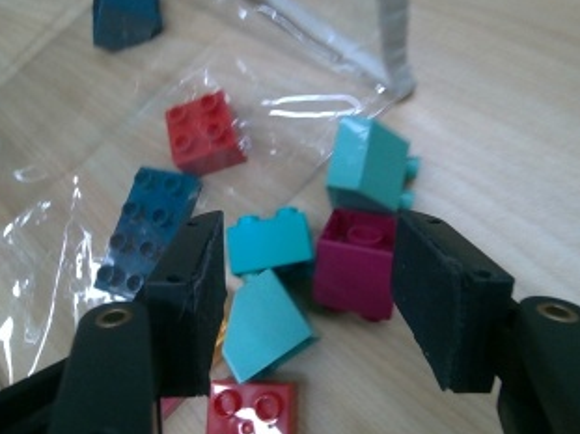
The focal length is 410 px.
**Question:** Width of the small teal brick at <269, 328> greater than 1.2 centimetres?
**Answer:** yep

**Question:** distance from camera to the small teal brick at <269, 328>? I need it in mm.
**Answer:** Roughly 143 millimetres from the viewpoint.

